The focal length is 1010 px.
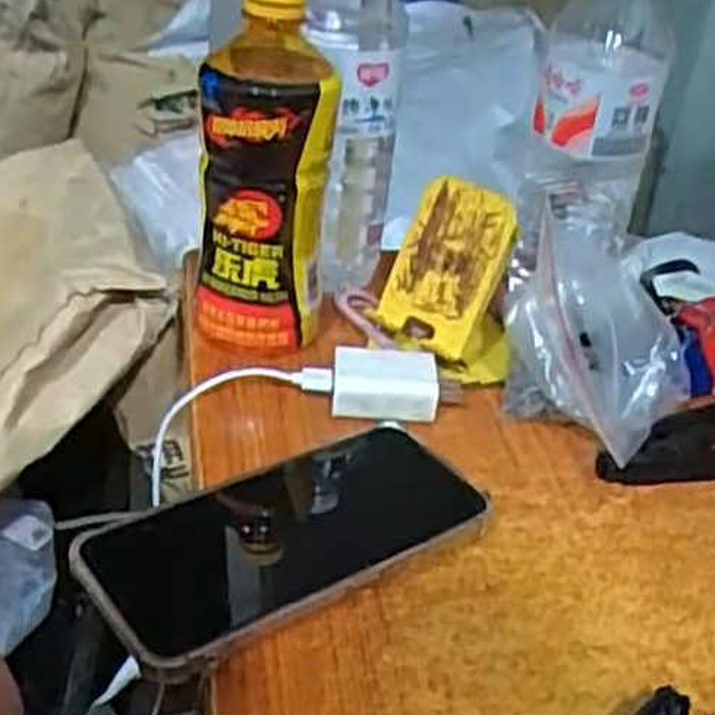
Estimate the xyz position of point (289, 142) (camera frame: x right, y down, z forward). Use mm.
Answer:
(-32, -103, 490)

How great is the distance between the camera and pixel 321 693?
368mm

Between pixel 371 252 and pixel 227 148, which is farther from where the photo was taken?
pixel 371 252

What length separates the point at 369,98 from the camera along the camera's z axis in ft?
1.82

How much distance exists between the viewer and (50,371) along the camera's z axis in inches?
25.78

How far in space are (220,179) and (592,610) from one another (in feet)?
0.90

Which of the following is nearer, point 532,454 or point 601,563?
point 601,563

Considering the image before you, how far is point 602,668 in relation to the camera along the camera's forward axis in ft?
1.27

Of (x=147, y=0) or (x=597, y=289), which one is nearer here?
(x=597, y=289)

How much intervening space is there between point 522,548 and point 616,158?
0.25 m

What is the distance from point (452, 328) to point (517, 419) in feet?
0.21

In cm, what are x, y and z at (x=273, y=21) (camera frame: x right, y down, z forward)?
(-3.9, -15.6, 47.7)

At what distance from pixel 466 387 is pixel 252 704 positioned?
238mm

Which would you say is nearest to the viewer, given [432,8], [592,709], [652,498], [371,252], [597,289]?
[592,709]

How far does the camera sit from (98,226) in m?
0.71

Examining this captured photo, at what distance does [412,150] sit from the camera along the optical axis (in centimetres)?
113.1

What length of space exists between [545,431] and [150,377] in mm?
335

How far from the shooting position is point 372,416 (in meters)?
0.51

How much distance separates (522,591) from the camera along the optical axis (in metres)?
0.42

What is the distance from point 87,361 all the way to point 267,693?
14.49 inches

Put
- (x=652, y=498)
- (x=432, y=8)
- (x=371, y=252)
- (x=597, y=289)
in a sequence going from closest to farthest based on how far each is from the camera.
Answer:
(x=652, y=498) < (x=597, y=289) < (x=371, y=252) < (x=432, y=8)

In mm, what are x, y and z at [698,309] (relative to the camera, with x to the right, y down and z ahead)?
(192, -27, 566)

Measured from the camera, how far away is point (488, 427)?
52.0 cm
